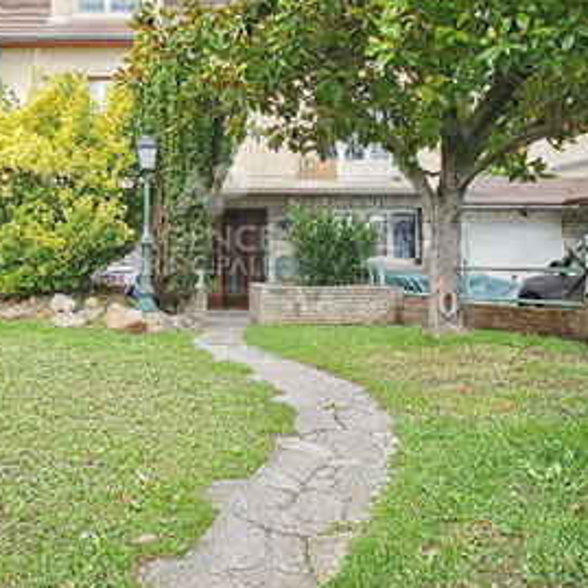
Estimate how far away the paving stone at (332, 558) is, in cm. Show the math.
Edge pixels: (344, 532), (320, 583)
Actual span ≈ 27.3 cm
Span in the image = √((344 − 320)² + (583 − 532)²) = 56 px
Focal length ≈ 590 px
Distance = focal length × actual span / span in the image = 590 × 27.3 / 56 = 287.6 cm
